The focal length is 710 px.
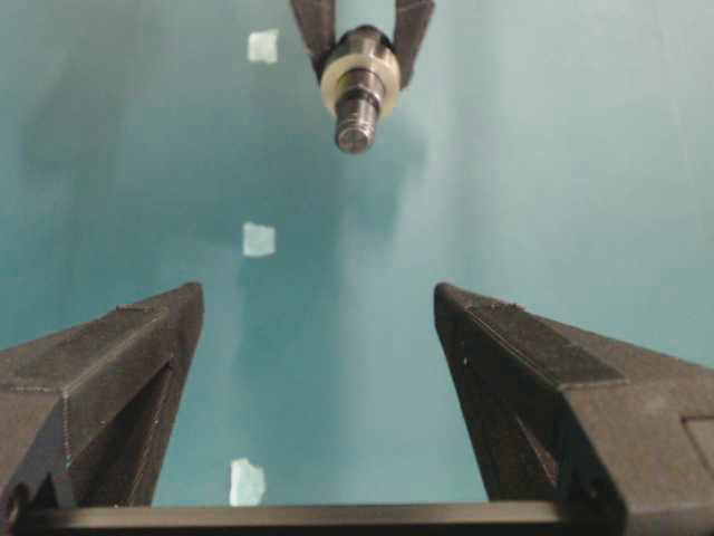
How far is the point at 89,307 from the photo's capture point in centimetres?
27.3

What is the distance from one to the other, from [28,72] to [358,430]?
20.9cm

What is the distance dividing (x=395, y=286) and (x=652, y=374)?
0.192m

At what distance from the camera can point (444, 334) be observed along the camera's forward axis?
0.519 feet

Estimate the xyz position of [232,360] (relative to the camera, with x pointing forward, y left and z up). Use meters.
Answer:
(0.272, 0.043, -0.037)

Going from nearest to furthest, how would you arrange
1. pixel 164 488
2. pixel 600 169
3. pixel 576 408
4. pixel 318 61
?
pixel 576 408, pixel 318 61, pixel 164 488, pixel 600 169

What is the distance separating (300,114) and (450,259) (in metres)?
0.091

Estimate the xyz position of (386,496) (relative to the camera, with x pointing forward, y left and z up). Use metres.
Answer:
(0.260, -0.016, -0.085)

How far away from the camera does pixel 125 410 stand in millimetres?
129

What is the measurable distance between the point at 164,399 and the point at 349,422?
14.1 cm

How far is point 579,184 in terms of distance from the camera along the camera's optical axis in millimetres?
312

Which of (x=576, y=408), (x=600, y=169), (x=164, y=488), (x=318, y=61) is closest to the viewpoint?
(x=576, y=408)

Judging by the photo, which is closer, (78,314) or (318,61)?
(318,61)

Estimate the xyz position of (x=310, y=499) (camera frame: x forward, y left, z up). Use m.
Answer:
(0.257, 0.012, -0.086)

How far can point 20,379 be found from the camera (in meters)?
0.097

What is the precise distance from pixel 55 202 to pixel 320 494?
0.513ft

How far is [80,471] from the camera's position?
0.395 feet

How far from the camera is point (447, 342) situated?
0.156m

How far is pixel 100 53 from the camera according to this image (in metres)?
0.314

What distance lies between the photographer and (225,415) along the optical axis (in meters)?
0.264

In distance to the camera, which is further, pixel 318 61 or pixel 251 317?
pixel 251 317

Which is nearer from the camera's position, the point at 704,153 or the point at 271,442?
the point at 271,442

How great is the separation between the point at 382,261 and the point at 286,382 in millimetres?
63
